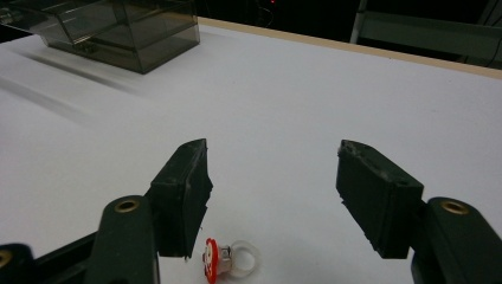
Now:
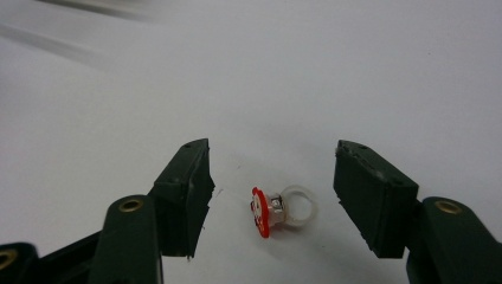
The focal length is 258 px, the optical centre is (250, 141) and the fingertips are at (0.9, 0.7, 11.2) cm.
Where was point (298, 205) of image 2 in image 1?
[243, 259]
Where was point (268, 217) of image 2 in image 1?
[216, 264]
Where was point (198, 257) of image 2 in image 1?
out of view
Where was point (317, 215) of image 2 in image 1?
[259, 269]
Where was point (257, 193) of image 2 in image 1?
[210, 242]
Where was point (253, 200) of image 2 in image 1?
[206, 250]
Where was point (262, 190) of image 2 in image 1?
[215, 240]
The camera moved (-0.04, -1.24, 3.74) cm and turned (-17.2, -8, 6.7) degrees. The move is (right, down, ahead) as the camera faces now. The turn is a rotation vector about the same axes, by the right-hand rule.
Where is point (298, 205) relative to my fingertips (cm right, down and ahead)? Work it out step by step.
Match in image 1: (243, 259)
Lens distortion: small
Corrected for the turn = (243, 259) rotated by (17.2, 8, -6.7) degrees = (287, 173)
Disparity in y = 173 - 205 = -32 px
Pixels from centre = 173 - 141 = 32 px
Depth = (focal length · move down - pixels from centre · move ahead) / disparity = (258 · (-1.24) - 32 · 3.74) / (-32) = (-319.92 - 119.68) / (-32) = -439.6 / (-32) = 13.7 cm
Right of the camera = (x - centre x) · depth / focal length = (298 - 250) · 13.7 / 258 = 2.5 cm
Down from the camera = (y - centre y) · depth / focal length = (205 - 141) · 13.7 / 258 = 3.4 cm
Offset = (right, down, depth) - fingertips = (2.5, 3.4, 13.7) - (0.9, 0.7, 11.2) = (1.6, 2.7, 2.5) cm
Would closing now pinch that exact spot? no
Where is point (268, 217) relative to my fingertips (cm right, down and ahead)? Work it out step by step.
Match in image 1: (216, 264)
Lens distortion: small
Corrected for the turn = (216, 264) rotated by (17.2, 8, -6.7) degrees = (263, 179)
Disparity in y = 179 - 217 = -38 px
Pixels from centre = 179 - 141 = 38 px
Depth = (focal length · move down - pixels from centre · move ahead) / disparity = (258 · (-1.24) - 38 · 3.74) / (-38) = (-319.92 - 142.12) / (-38) = -462.04 / (-38) = 12.2 cm
Right of the camera = (x - centre x) · depth / focal length = (268 - 250) · 12.2 / 258 = 0.9 cm
Down from the camera = (y - centre y) · depth / focal length = (217 - 141) · 12.2 / 258 = 3.6 cm
Offset = (right, down, depth) - fingertips = (0.9, 3.6, 12.2) - (0.9, 0.7, 11.2) = (0.0, 2.9, 1.0) cm
Would closing now pinch that exact spot? no
